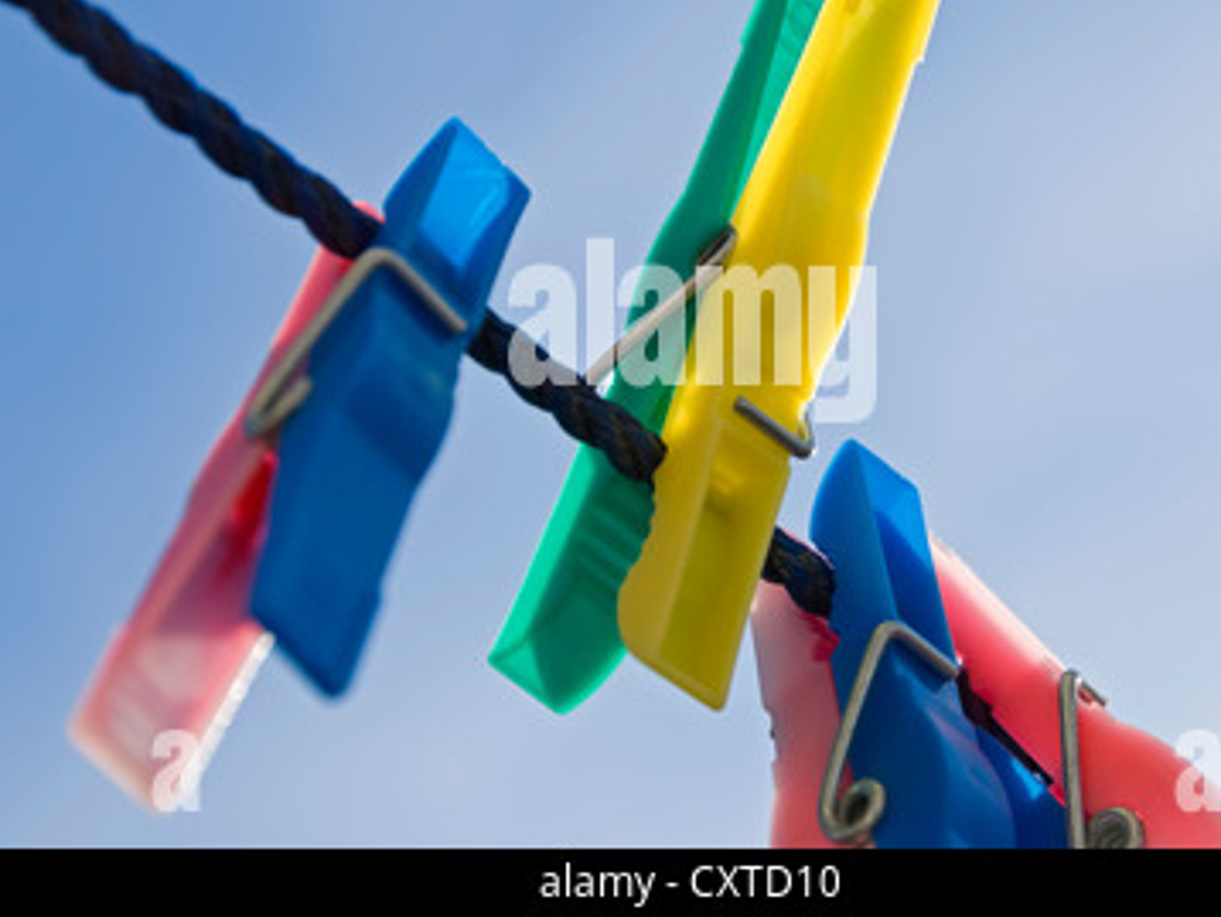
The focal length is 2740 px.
measured depth of the yellow clothes peg at (x=796, y=346) ... 28 cm
the pink clothes peg at (x=192, y=608) to the yellow clothes peg at (x=796, y=346) straight line ... 7 cm
the pink clothes peg at (x=192, y=608)/the spot at pixel (x=840, y=567) farther from lens ... The spot at pixel (x=840, y=567)
closest between the blue clothes peg at (x=376, y=400) and the green clothes peg at (x=697, y=223) ... The blue clothes peg
closer to camera (the spot at pixel (x=932, y=683) vs the spot at pixel (x=209, y=588)) ... The spot at pixel (x=209, y=588)
depth of the spot at pixel (x=823, y=110) ... 29 cm
point-to-point distance the blue clothes peg at (x=376, y=400)–the green clothes peg at (x=697, y=223) ... 5 cm
